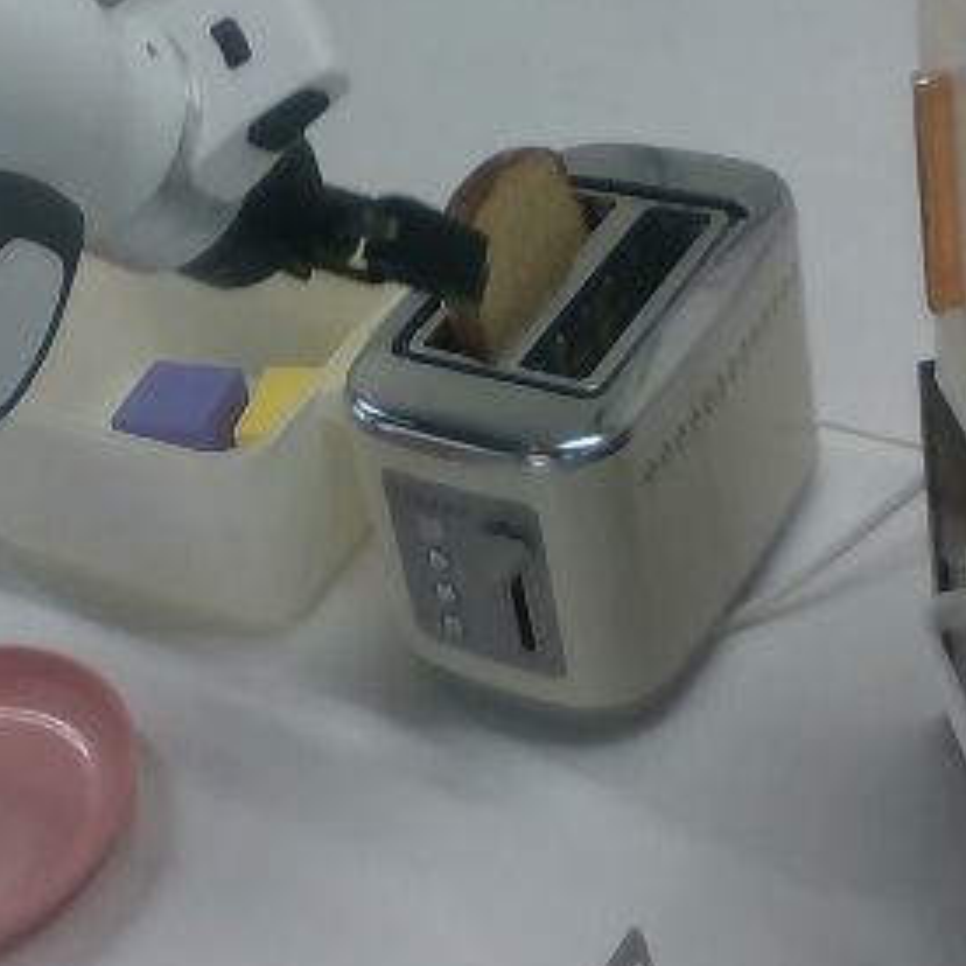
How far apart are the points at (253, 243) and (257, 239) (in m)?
0.002
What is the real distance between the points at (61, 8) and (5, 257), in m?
0.09
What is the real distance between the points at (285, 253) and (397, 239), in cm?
4.4
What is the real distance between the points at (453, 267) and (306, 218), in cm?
7.3
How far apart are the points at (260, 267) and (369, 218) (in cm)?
4.8
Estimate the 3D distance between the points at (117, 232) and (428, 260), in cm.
14.6
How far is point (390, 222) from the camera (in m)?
0.84
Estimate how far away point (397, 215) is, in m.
0.84
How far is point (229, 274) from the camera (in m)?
0.83
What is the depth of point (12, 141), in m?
0.70
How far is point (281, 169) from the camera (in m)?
0.82
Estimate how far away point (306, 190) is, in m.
0.83
